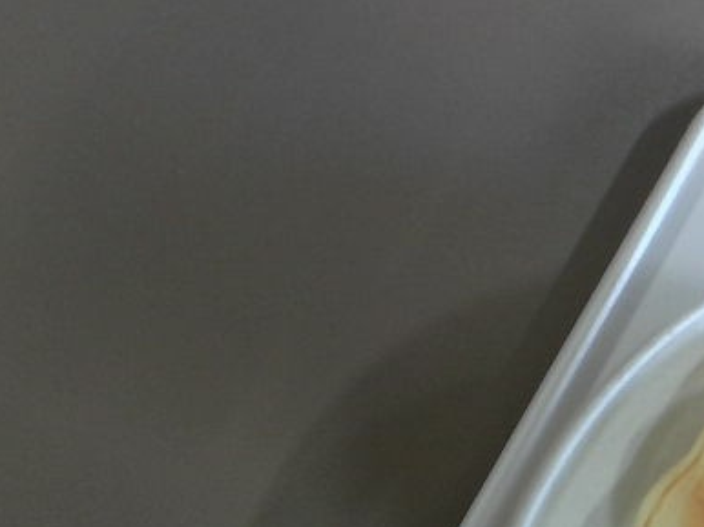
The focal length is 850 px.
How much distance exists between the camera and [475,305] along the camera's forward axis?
0.212m

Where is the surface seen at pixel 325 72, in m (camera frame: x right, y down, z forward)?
(-0.006, -0.047, 0.213)

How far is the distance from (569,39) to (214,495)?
0.146m

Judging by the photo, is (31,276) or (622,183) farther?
(622,183)

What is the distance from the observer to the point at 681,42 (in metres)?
0.228

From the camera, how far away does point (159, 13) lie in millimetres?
209

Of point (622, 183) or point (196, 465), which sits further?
point (622, 183)

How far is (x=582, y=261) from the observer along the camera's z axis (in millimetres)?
218

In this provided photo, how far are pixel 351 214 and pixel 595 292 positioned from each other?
6.4 cm

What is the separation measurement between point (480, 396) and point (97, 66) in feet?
0.396

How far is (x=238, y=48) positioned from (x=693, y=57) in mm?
121

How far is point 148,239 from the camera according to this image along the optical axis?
0.666 ft

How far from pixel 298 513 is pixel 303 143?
90mm

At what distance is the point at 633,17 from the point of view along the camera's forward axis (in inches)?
8.93

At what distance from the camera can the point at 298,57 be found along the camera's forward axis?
0.213m

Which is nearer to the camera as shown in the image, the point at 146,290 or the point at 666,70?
the point at 146,290

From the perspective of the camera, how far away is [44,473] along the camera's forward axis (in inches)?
7.64

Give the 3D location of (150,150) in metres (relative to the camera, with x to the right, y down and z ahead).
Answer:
(-0.047, -0.026, 0.205)

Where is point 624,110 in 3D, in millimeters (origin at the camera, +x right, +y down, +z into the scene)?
(72, -40, 224)

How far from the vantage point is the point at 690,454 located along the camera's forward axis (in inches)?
6.70

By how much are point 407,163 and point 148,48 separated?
0.220 feet
